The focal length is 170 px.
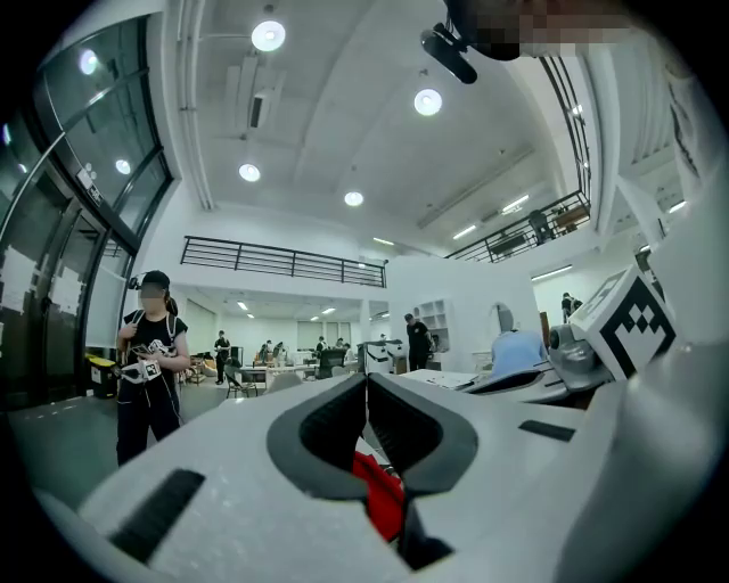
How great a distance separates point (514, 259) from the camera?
2.60 meters

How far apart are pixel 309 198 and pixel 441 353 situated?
5588 millimetres

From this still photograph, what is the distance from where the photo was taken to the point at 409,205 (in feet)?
18.40

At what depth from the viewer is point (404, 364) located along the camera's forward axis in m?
3.84

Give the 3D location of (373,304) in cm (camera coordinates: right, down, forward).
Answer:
(23.7, 42.6, 529.3)

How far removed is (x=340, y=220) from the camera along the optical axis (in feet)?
18.01

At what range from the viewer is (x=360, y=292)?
513.0cm

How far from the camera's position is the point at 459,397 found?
0.211 feet

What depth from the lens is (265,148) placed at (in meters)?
3.22

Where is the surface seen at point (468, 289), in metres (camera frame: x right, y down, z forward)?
(2.118, -0.023, 3.221)

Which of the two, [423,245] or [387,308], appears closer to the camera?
[387,308]

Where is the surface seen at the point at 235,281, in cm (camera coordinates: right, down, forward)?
(-318.9, -22.3, 363.1)

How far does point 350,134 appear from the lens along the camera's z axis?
335.7 cm

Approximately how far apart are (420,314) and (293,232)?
427.9 centimetres

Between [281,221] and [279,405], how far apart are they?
5701 mm

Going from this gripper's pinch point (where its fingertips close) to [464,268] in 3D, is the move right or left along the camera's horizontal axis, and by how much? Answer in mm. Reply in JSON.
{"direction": "right", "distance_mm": 2123}

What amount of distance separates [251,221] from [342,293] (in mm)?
3422

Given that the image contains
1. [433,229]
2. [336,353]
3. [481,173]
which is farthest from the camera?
[433,229]

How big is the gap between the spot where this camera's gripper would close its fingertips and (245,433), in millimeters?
83

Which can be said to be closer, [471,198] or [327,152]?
[327,152]

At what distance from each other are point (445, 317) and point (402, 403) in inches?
151.77

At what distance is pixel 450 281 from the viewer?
3.60m

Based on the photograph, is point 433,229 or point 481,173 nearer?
point 481,173

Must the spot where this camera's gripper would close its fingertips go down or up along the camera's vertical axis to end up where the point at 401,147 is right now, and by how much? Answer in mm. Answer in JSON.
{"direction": "up", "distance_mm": 3825}

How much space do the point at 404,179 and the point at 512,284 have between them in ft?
13.58

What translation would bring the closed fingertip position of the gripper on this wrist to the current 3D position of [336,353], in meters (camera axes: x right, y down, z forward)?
(-0.539, 1.106, 2.933)

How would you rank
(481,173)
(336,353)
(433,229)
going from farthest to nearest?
(433,229)
(481,173)
(336,353)
